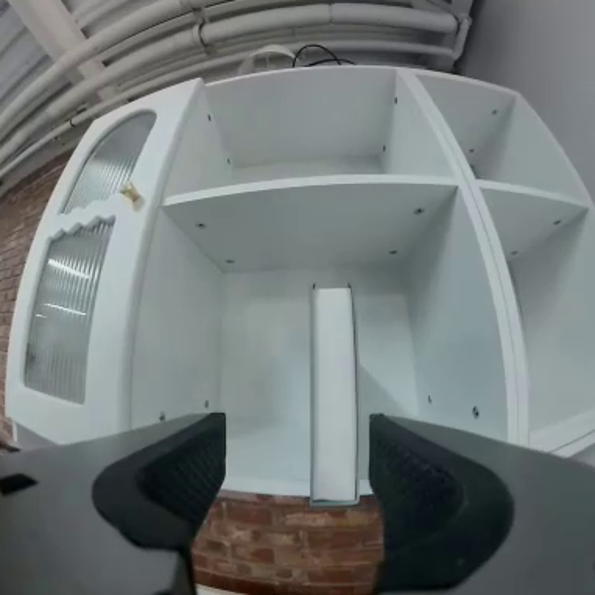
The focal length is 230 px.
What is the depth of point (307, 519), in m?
0.41
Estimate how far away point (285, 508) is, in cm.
42.4
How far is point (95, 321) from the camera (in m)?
0.22
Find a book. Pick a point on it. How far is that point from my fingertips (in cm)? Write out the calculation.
Where the fingertips would meet: at (275, 414), depth ≈ 10.7 cm
Book: at (332, 391), depth ≈ 15.9 cm
Ahead = object depth − fingertip depth = 15.9 − 10.7 = 5.2 cm
Right of the fingertips ≈ 3.7 cm
Down from the fingertips ≈ 0.9 cm
Distance = √(ahead² + right² + down²) = √(5.2² + 3.7² + 0.9²) = 6.4 cm
